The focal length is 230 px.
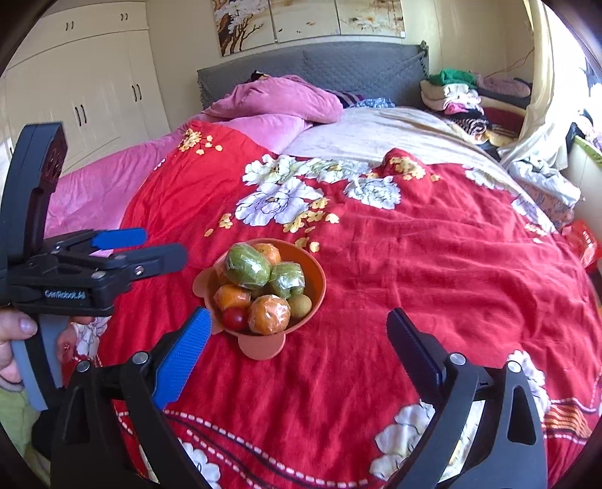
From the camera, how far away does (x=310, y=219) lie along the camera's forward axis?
13.63 inches

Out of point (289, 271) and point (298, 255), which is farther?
point (298, 255)

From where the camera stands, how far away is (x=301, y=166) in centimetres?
52.2

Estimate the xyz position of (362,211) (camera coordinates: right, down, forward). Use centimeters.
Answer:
(10.0, -5.7, 34.7)

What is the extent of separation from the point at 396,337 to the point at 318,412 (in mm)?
114

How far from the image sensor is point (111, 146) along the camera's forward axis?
5.308 ft

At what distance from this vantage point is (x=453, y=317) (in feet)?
0.640

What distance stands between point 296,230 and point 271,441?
27.0 cm

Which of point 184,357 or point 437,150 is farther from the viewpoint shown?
point 437,150

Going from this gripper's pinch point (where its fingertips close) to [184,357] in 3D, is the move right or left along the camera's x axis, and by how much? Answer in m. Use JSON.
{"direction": "left", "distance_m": 0.050}

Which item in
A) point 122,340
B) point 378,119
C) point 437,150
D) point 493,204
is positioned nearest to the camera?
point 122,340

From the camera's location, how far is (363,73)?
144.4 centimetres

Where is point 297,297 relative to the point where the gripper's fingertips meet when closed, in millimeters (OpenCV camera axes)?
(-1, 14, 100)

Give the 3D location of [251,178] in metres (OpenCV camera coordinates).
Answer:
(-0.108, -0.162, 0.517)

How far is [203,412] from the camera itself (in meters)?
0.164

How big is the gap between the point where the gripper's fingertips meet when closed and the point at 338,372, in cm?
9.2

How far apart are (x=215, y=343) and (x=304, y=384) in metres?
0.103

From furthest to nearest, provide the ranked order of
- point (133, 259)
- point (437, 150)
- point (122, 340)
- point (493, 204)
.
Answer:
point (437, 150) > point (493, 204) > point (122, 340) > point (133, 259)

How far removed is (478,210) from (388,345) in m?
0.320

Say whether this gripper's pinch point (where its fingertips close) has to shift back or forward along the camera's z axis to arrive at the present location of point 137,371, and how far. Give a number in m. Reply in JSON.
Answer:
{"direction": "back", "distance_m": 0.072}

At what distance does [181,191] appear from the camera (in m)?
0.420

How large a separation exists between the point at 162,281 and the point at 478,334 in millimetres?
406

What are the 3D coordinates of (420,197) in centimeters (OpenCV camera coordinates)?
(21.7, -9.0, 36.4)

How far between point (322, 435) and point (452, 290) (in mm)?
195

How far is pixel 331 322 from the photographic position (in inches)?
8.53

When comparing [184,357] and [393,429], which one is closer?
[184,357]

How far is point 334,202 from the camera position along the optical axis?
0.378 metres
